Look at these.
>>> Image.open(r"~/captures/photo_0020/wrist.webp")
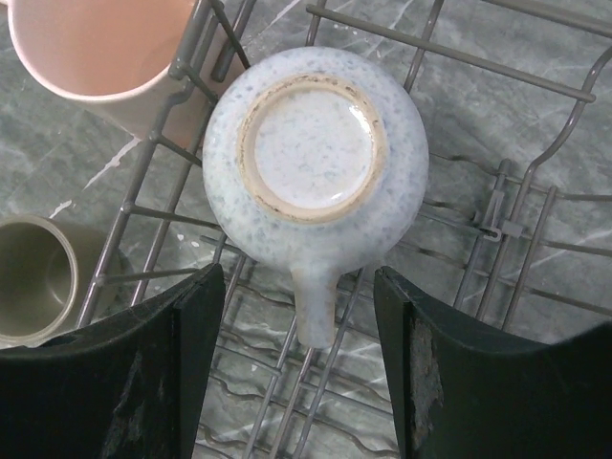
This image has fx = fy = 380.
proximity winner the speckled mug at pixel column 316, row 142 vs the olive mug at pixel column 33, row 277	speckled mug
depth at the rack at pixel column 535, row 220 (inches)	8.6
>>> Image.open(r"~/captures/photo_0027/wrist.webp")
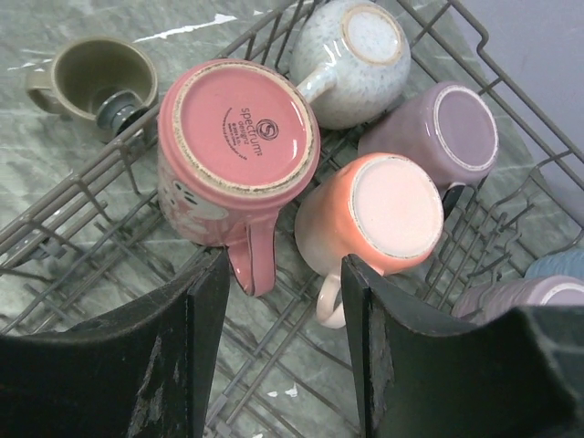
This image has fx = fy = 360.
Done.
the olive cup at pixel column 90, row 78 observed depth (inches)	10.3
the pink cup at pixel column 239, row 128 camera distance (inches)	7.3
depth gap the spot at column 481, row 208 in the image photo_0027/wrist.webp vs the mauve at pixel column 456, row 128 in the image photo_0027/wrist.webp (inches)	4.6
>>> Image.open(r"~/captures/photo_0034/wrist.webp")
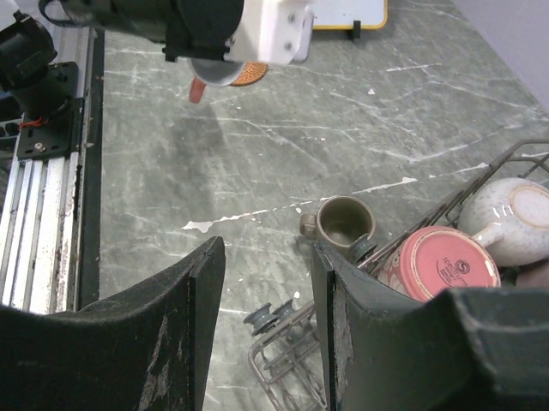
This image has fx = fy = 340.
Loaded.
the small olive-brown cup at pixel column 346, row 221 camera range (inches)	16.4
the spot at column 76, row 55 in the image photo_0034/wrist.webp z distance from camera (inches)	23.2
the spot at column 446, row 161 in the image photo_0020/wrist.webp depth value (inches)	8.9
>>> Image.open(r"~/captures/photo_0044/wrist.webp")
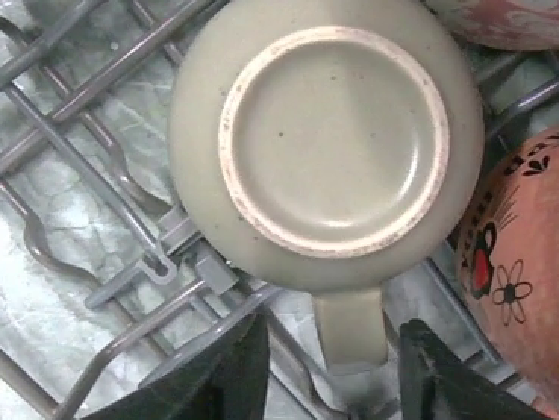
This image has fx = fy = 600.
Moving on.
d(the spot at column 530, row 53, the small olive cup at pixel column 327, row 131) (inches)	3.3
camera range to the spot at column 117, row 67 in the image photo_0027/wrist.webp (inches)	10.4
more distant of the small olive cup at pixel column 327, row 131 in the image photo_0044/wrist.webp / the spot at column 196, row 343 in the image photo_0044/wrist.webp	spot at column 196, row 343 in the image photo_0044/wrist.webp
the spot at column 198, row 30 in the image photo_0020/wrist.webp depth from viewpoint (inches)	5.7
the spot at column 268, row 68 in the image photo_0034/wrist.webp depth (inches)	23.0
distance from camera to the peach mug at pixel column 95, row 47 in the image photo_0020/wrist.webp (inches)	7.8
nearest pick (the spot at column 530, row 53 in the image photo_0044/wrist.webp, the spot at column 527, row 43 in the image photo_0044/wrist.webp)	spot at column 527, row 43 in the image photo_0044/wrist.webp
